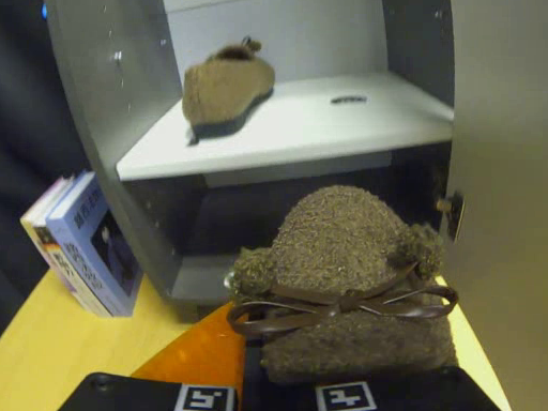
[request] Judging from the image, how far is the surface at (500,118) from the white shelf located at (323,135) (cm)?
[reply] 16.0 centimeters
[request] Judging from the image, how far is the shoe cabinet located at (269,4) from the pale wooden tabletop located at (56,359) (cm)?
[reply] 76.0 centimeters
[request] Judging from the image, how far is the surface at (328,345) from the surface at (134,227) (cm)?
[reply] 31.3 centimeters
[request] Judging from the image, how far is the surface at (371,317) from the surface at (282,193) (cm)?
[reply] 49.7 centimeters
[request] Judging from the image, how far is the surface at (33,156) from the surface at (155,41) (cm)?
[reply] 55.6 centimeters
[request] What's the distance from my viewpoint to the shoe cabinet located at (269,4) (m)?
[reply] 0.448 meters
